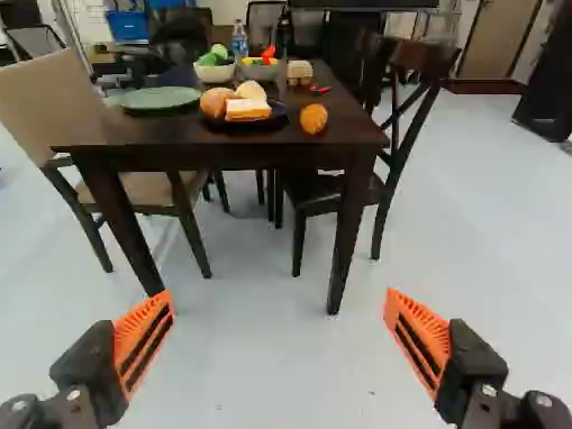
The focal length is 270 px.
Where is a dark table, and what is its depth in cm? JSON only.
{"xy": [166, 134], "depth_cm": 65.4}
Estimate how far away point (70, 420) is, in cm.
9.5
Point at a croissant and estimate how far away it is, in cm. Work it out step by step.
Location: (314, 118)
Endpoints: (299, 119), (327, 119)
Size in pixels = 327 - 299 = 28 px
Actual size: about 6.9 cm
Depth = focal length * actual size / size in pixels = 270 * 6.9 / 28 = 66.5 cm
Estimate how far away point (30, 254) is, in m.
1.38
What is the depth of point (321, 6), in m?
2.83
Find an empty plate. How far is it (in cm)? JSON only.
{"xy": [160, 97], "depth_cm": 86.1}
